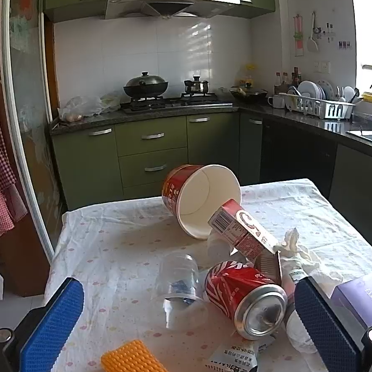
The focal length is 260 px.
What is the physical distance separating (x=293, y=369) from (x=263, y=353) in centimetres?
4.3

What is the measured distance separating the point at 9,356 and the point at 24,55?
1.430m

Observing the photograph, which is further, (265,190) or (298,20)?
(298,20)

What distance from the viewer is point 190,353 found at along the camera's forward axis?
0.842 feet

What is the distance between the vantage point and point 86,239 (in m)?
0.471

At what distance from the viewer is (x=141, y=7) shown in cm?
154.3

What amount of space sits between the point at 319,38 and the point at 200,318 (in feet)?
6.410

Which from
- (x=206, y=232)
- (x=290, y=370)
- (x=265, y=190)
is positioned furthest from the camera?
(x=265, y=190)

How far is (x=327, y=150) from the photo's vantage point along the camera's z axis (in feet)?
3.482

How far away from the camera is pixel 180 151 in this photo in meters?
1.720

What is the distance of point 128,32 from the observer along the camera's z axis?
5.820ft

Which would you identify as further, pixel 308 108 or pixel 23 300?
pixel 308 108

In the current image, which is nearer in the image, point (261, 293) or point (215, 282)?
point (261, 293)

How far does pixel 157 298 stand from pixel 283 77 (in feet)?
6.575

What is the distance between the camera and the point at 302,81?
1563mm

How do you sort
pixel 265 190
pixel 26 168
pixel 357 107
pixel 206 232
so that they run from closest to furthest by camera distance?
pixel 206 232
pixel 265 190
pixel 26 168
pixel 357 107

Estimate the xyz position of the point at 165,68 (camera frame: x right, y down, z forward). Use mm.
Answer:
(-164, -971, 1967)

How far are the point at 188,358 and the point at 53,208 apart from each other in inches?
51.91

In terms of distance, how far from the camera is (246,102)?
1872 millimetres

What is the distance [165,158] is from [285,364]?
1548mm

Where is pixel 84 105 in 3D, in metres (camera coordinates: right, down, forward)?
(-0.701, -0.576, 1.659)

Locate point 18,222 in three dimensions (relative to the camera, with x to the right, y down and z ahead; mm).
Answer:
(-760, 148, 989)

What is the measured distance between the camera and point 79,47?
169.9cm
